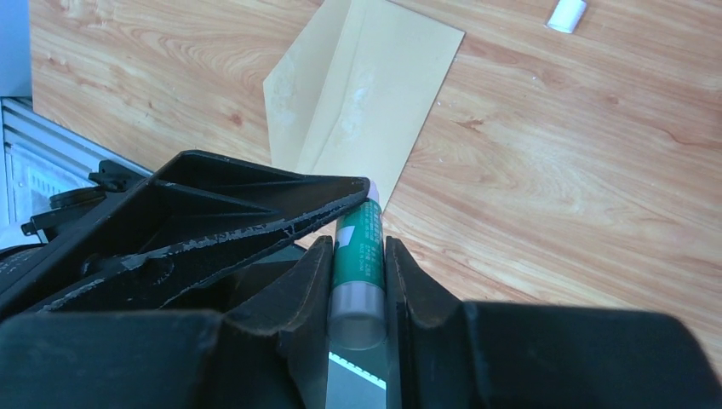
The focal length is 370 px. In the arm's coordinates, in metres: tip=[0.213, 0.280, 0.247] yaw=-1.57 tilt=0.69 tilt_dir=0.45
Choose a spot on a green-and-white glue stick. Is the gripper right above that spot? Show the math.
Green-and-white glue stick: at (357, 308)
Going straight down, the gripper lands at: (434, 161)
Gap right in the picture ≈ 0.022 m (as if seen from straight overhead; perspective puts the point's pixel left of the landing spot)
Gap up in the picture ≈ 0.000 m
Picture right, in the arm's axes = (cos(yaw), sin(yaw)) = (cos(-1.57), sin(-1.57)) = (0.001, -1.000)
Picture up, in the arm's axes = (-sin(yaw), cos(yaw)) = (1.000, 0.001)
Move = gap right * picture right + gap up * picture up = 0.022 * (0.001, -1.000) + 0.000 * (1.000, 0.001) = (0.000, -0.022) m
New position = tip + move = (0.213, 0.280) + (0.000, -0.022) = (0.213, 0.258) m
Distance to move = sqrt(0.000^2 + (-0.022)^2) = 0.022 m
Lined up (within 0.02 m)? 0.022 >= 0.02, so no
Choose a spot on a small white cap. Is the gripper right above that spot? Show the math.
Small white cap: at (564, 17)
Going straight down, the gripper lands at: (434, 161)
Gap right in the picture ≈ 0.098 m
Gap up in the picture ≈ 0.119 m
Picture right, in the arm's axes = (cos(yaw), sin(yaw)) = (cos(-1.57), sin(-1.57)) = (0.001, -1.000)
Picture up, in the arm's axes = (-sin(yaw), cos(yaw)) = (1.000, 0.001)
Move = gap right * picture right + gap up * picture up = 0.098 * (0.001, -1.000) + 0.119 * (1.000, 0.001) = (0.119, -0.098) m
New position = tip + move = (0.213, 0.280) + (0.119, -0.098) = (0.332, 0.182) m
Distance to move = sqrt(0.119^2 + (-0.098)^2) = 0.154 m
Lined up (within 0.02 m)? 0.154 >= 0.02, so no
